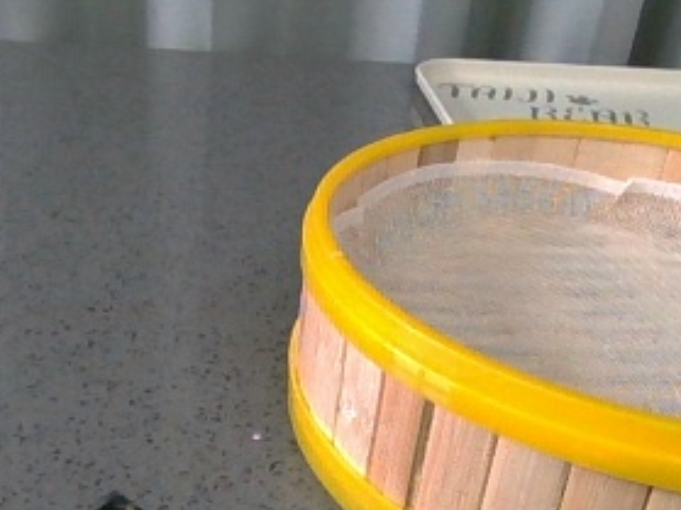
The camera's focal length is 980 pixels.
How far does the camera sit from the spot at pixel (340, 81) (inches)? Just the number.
27.0
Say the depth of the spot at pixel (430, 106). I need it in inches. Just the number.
25.1
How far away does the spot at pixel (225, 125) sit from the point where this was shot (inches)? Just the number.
23.0
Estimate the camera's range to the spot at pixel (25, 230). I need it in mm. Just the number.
424
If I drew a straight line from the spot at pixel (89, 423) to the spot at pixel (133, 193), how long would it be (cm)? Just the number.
19.1
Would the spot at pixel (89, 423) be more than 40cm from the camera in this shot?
no
